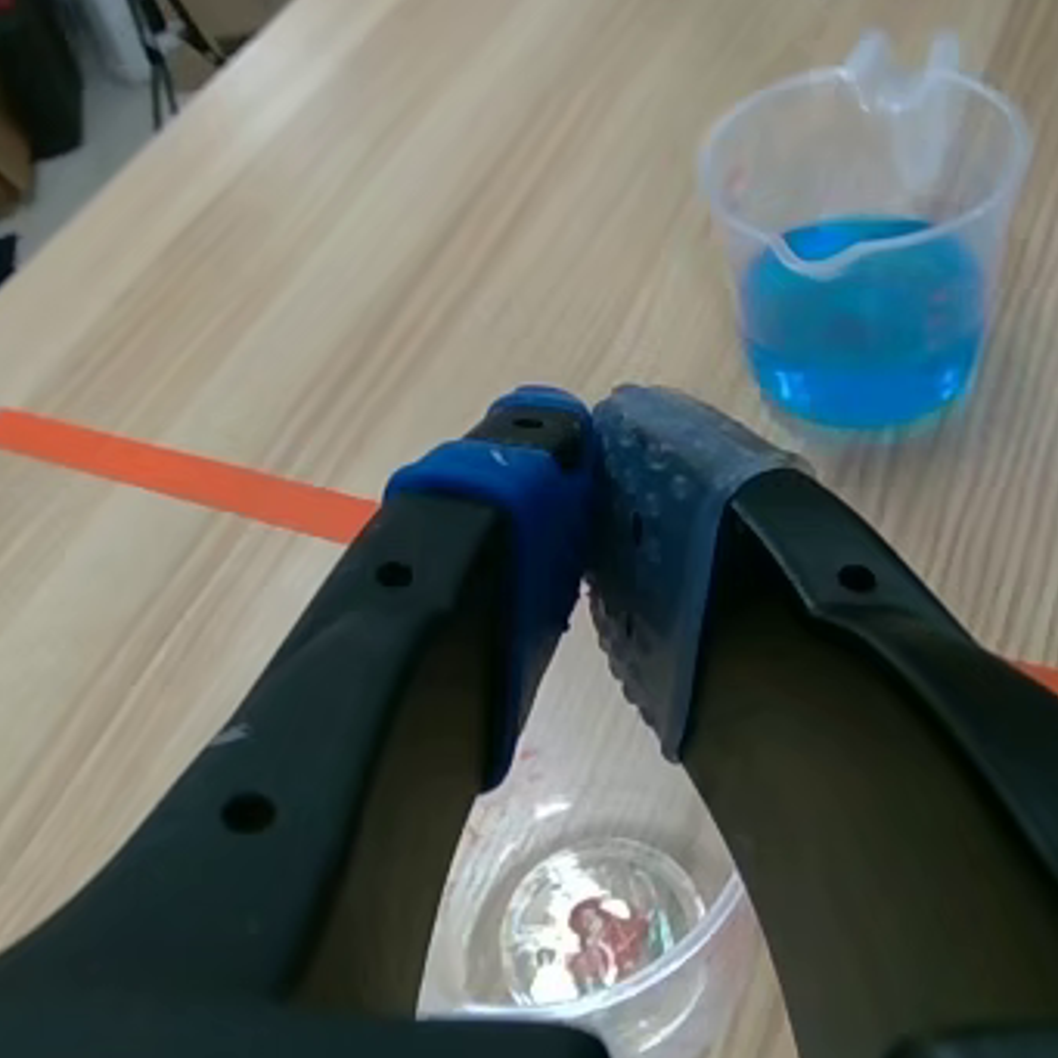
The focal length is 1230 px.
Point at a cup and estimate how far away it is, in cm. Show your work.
Location: (857, 181)
Opposite edges: (837, 66), (934, 409)
Apparent size = √((934 - 837)² + (409 - 66)²) = 356 px
Actual size ≈ 11.2 cm
Depth = focal length × actual size / apparent size = 1230 × 11.2 / 356 = 38.7 cm
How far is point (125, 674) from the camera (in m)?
0.396
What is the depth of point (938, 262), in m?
0.338
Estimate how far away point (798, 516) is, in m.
0.094
